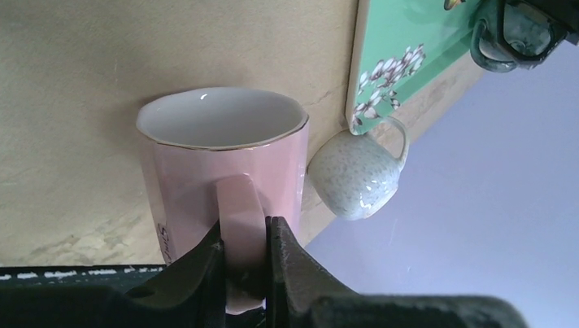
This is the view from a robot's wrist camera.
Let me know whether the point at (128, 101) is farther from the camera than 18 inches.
no
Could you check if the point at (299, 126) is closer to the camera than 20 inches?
yes
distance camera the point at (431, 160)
Estimated at 29.2 inches.
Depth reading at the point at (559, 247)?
About 25.0 inches from the camera.
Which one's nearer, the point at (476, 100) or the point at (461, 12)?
The closer one is the point at (461, 12).
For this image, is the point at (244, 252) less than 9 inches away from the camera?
yes
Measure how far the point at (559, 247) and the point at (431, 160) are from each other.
Approximately 10.3 inches.
